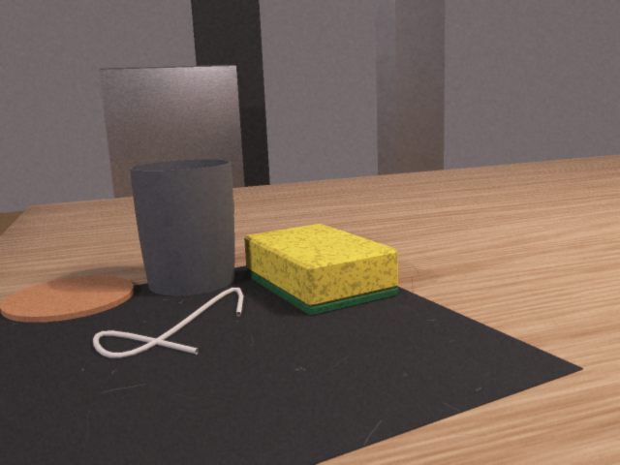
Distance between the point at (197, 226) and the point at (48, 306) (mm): 116 millimetres
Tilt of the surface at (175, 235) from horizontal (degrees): 88°
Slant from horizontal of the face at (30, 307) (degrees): 0°
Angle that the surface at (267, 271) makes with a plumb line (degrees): 1°
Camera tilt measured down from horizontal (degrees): 13°
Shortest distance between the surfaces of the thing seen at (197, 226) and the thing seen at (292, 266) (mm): 7 millimetres
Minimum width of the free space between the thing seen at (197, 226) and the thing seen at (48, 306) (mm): 11 millimetres
